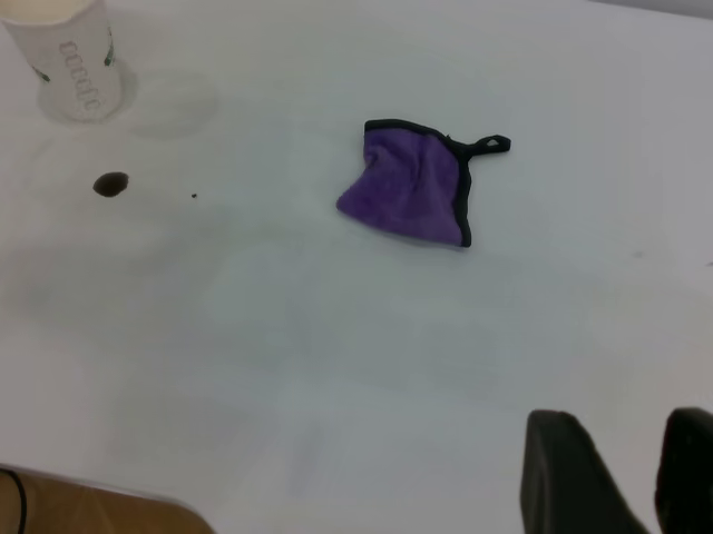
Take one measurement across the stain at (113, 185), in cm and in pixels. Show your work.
Real span: about 2.8 cm
Endpoints: (94, 185), (127, 185)
Span in pixels = 127 - 94 = 33 px
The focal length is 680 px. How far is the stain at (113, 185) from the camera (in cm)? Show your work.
Distance from the camera = focal length * real span / span in pixels = 680 * 2.8 / 33 = 57.7 cm
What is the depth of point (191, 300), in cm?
52.1
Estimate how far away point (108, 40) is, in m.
0.56
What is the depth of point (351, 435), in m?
0.47
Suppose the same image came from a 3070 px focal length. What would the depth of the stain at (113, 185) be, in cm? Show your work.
Distance from the camera = focal length * real span / span in pixels = 3070 * 2.8 / 33 = 260.5 cm
